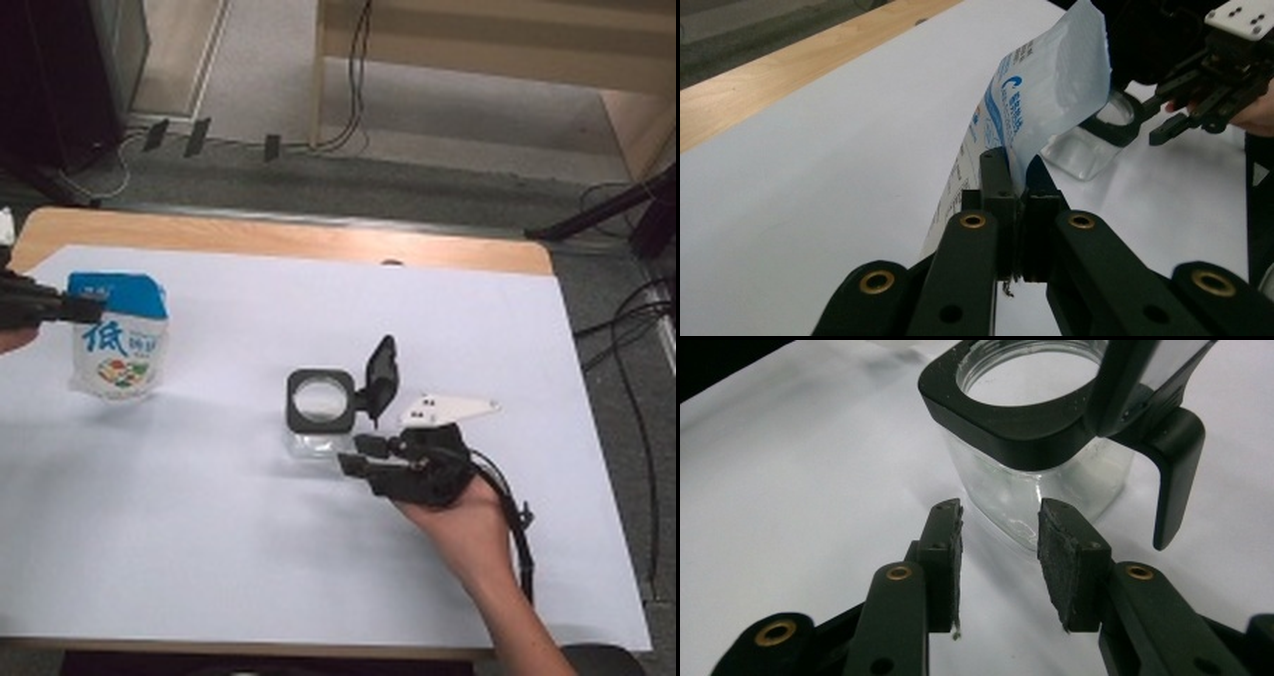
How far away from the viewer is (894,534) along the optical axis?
0.606ft

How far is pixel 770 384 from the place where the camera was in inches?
13.83

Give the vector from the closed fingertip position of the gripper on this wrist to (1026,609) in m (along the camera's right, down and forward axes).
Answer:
(0.015, 0.039, 0.029)

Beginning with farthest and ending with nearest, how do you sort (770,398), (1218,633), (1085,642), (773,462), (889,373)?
(770,398)
(889,373)
(773,462)
(1085,642)
(1218,633)

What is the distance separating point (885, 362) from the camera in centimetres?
31.3

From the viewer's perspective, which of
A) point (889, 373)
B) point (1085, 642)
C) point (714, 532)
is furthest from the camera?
point (889, 373)

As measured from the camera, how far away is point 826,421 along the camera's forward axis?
0.275m

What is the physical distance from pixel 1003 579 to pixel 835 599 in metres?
0.094

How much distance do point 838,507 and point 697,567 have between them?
107mm

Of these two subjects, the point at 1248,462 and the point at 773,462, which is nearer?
the point at 1248,462

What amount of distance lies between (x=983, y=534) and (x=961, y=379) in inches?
3.21

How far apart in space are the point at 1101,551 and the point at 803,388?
0.361 metres

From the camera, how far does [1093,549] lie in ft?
0.240

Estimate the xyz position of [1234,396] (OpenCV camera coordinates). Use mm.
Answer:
(153, -66, 178)

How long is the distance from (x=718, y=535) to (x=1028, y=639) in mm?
234

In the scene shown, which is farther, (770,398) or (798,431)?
(770,398)

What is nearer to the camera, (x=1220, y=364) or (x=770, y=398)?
(x=1220, y=364)

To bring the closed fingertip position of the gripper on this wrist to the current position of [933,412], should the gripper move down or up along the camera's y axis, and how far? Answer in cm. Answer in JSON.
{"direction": "up", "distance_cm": 4.6}

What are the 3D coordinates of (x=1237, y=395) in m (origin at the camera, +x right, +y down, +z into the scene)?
(0.155, -0.067, 0.178)

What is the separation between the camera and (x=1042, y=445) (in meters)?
0.089

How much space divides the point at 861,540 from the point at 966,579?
74 mm

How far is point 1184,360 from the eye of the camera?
6.7cm

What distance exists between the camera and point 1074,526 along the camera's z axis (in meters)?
0.084

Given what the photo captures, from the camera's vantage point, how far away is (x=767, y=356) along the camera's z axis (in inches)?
15.95

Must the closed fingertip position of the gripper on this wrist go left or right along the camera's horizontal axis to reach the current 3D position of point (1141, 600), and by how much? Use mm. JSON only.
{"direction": "right", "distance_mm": 25}

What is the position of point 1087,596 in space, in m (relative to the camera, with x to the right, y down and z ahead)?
(0.028, 0.022, 0.077)

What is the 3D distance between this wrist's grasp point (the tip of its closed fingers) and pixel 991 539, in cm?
5.5
